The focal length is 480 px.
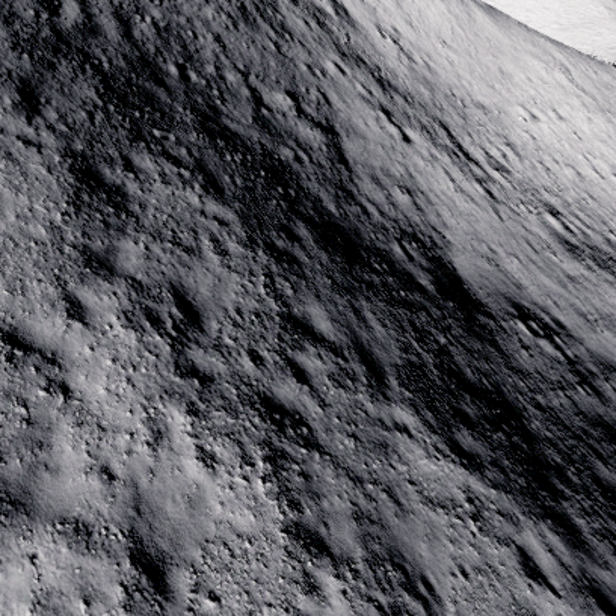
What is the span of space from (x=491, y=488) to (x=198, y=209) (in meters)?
8.37

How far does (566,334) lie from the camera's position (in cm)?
1633

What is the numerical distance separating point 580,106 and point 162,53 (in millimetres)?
33086

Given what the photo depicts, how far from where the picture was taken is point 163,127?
11.9 meters

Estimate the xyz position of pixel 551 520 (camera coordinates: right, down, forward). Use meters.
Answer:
(4.79, 4.17, 10.01)

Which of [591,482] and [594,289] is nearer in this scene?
[591,482]

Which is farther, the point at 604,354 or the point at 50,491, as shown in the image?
the point at 604,354

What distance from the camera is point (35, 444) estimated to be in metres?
6.22

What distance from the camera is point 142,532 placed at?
6250 millimetres

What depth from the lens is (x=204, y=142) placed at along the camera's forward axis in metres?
12.5

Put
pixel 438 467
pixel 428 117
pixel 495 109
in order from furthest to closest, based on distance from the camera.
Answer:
pixel 495 109, pixel 428 117, pixel 438 467

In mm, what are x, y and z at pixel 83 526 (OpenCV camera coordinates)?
(-2794, 2693, 5970)

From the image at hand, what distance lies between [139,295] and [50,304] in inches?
58.5

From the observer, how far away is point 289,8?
22667mm

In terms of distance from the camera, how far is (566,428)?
41.3 ft

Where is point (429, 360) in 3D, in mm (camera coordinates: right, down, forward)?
(2847, 1208, 11689)

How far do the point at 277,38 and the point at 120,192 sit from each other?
45.6 ft

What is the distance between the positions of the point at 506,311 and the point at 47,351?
13080mm

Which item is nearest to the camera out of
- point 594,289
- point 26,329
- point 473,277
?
point 26,329

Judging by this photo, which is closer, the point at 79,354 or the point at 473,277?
the point at 79,354

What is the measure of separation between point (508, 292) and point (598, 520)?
7687 mm

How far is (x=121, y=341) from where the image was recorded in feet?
25.4

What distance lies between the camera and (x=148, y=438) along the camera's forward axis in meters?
7.01
